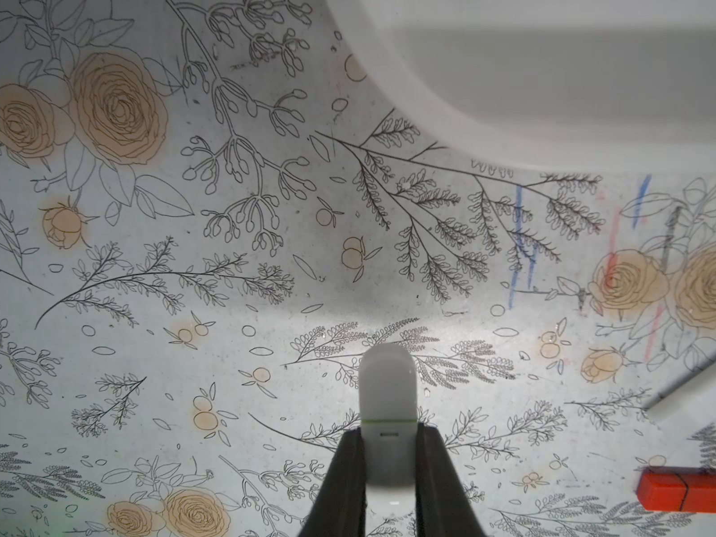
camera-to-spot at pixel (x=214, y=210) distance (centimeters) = 13.3
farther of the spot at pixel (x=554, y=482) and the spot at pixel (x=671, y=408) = spot at pixel (x=554, y=482)
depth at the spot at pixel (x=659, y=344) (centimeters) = 12.5
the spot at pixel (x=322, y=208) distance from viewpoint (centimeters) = 12.7
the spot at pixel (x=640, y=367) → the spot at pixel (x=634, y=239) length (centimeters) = 5.9
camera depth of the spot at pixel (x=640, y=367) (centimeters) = 12.9
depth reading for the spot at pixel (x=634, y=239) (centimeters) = 11.5
